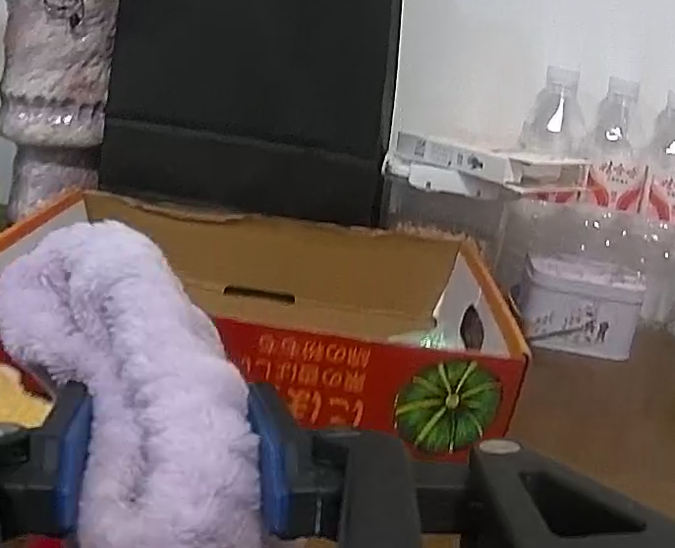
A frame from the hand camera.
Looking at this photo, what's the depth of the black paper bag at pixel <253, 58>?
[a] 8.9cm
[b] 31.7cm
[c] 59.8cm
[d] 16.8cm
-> c
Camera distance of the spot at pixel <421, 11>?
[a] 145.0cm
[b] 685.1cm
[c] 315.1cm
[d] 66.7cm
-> d
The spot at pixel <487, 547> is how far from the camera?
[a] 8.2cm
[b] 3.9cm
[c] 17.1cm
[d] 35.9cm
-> a
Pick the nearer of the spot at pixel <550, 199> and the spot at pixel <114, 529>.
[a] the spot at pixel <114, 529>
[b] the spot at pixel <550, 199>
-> a
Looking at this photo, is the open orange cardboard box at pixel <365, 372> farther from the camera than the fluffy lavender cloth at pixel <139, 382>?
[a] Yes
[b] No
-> a
